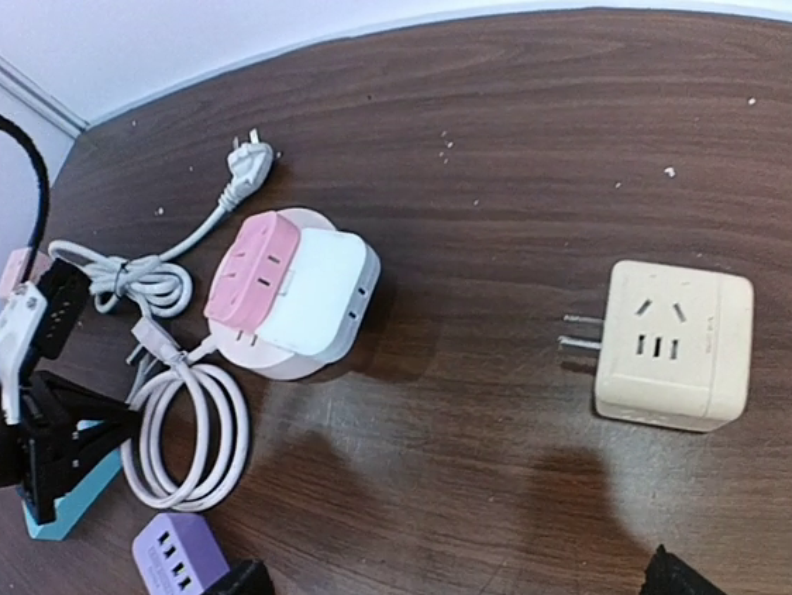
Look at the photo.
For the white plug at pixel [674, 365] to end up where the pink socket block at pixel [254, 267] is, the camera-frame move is 173mm left, 43mm up and 55mm forward.
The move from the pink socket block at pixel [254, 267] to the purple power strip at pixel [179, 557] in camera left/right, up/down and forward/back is 65mm left, 161mm down and 14mm forward.
